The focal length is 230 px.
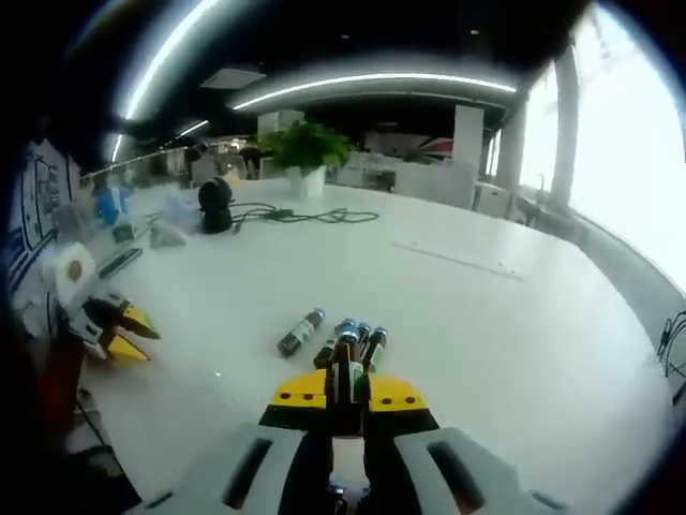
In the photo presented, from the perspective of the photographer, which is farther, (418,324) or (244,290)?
(244,290)

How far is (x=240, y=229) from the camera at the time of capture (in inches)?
21.12

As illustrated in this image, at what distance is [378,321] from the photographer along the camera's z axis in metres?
0.270

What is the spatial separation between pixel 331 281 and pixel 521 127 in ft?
14.394

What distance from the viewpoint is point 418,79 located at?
10.135ft

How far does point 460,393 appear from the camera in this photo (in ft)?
0.576

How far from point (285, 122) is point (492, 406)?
5.621 meters

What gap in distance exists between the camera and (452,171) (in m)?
1.412

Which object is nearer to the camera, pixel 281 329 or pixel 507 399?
pixel 507 399

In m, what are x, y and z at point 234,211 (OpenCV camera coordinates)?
(-0.414, -0.179, 0.681)

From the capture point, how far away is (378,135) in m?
4.473

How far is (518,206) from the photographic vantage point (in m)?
1.898

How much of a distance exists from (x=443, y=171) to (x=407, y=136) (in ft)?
11.974

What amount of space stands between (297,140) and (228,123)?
548.1cm

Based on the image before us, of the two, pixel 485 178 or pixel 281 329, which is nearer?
pixel 281 329

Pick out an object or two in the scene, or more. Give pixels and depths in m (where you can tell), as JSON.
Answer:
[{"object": "single bottle", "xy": [300, 332], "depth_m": 0.224}, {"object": "held bottle", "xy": [345, 365], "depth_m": 0.111}, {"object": "black cable", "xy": [311, 216]}, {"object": "leafy potted plant", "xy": [304, 150], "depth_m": 0.733}]

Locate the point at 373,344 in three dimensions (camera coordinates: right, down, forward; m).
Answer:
(0.018, 0.079, 0.214)

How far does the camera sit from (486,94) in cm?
294.5
